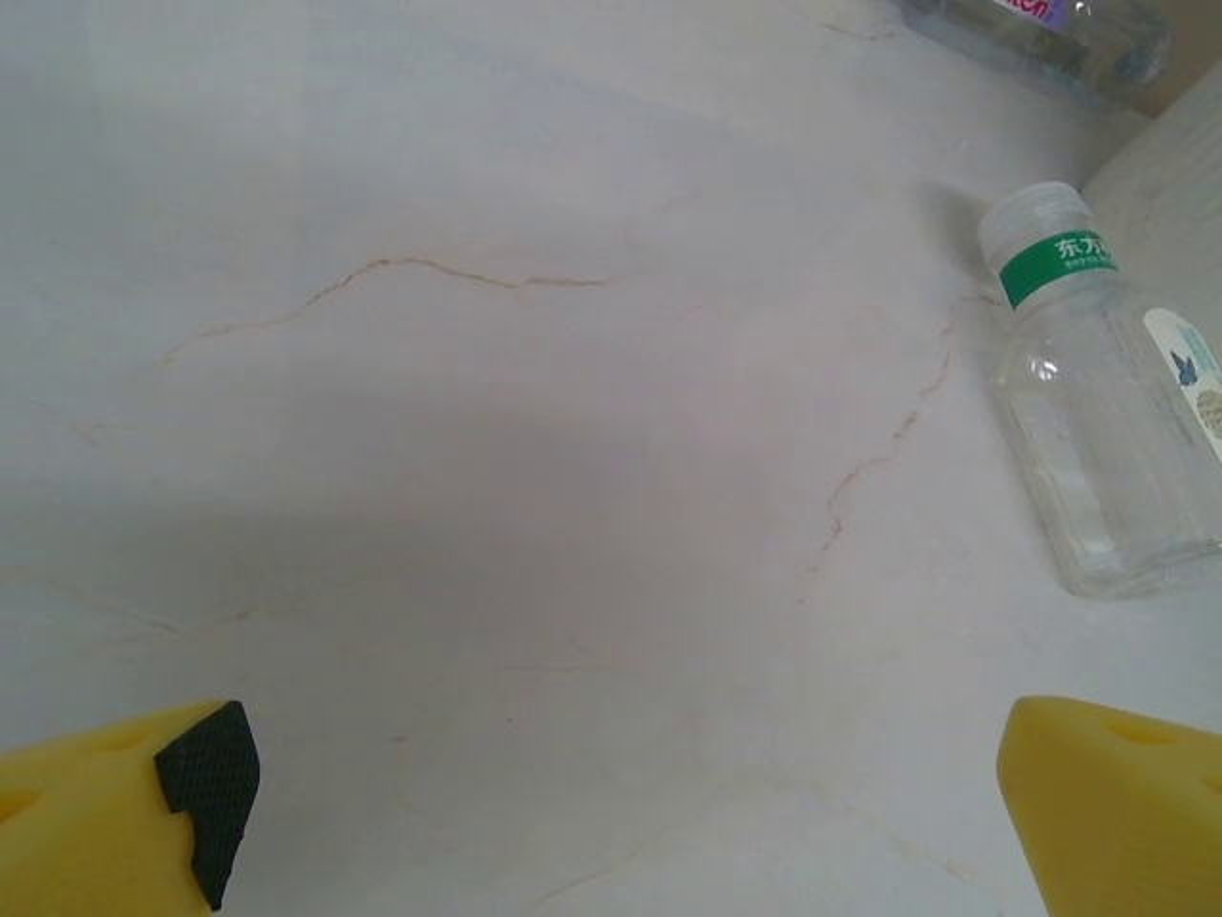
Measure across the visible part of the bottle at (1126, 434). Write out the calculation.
True size: about 15.8 cm
Edge pixels: (1029, 190), (1184, 580)
Size in the image = sqrt((1184 - 1029)^2 + (580 - 190)^2) = 420 px
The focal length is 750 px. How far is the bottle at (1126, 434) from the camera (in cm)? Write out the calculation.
Distance = focal length * true size / size in the image = 750 * 15.8 / 420 = 28.2 cm
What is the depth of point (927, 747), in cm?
21.1
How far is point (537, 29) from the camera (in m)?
0.287
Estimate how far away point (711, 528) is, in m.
0.216
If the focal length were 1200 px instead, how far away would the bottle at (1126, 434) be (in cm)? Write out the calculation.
Distance = focal length * true size / size in the image = 1200 * 15.8 / 420 = 45.1 cm
